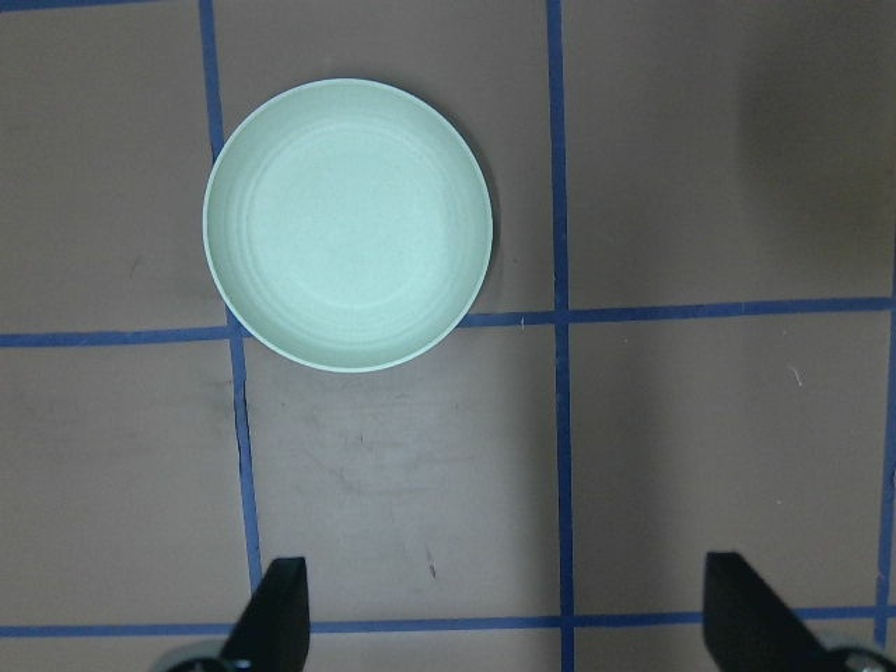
(1) is the plate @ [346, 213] more right than the gripper fingers
(A) No
(B) Yes
Solution: (A) No
(2) Is the plate still farther away than 30 inches along the line the tool tip is pointing?
(A) Yes
(B) No
Solution: (B) No
(3) Up or down in my own frame, to aim at the plate?
(A) up
(B) down
Solution: (A) up
